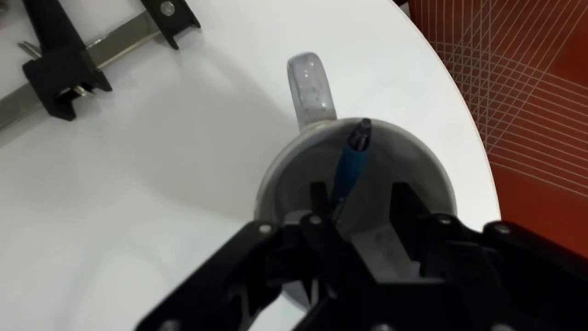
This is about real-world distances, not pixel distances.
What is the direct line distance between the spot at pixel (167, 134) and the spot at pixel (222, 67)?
around 2.6 inches
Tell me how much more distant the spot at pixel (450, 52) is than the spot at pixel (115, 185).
around 13.0 inches
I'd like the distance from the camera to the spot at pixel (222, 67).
around 10.3 inches
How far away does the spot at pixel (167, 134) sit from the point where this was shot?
around 10.3 inches
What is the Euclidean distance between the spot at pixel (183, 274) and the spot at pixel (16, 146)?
around 6.2 inches
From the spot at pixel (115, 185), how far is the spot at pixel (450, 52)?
around 22.3 inches
